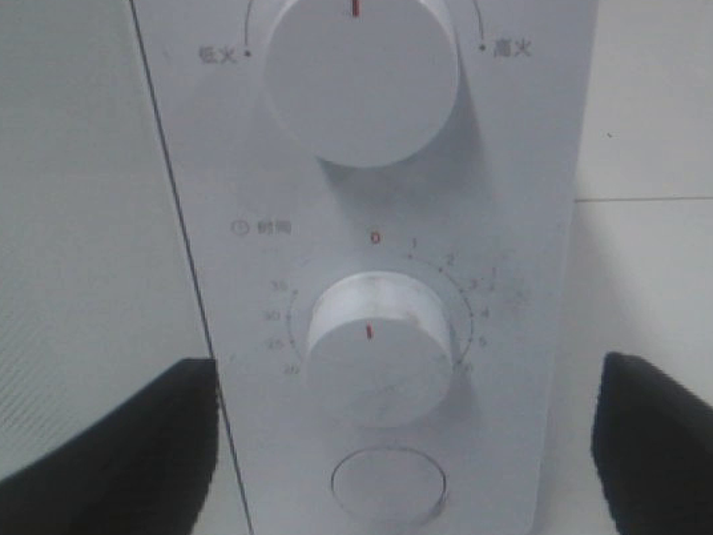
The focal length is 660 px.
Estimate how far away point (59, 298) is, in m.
0.169
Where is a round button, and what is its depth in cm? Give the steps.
Position in the image: (387, 485)
Edges: (331, 487), (444, 487)
Span in pixels = 444 - 331 = 113 px
True span ≈ 3.5 cm
Distance = focal length * true span / span in pixels = 660 * 3.5 / 113 = 20.4 cm
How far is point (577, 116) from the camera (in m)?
0.143
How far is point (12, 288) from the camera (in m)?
0.168
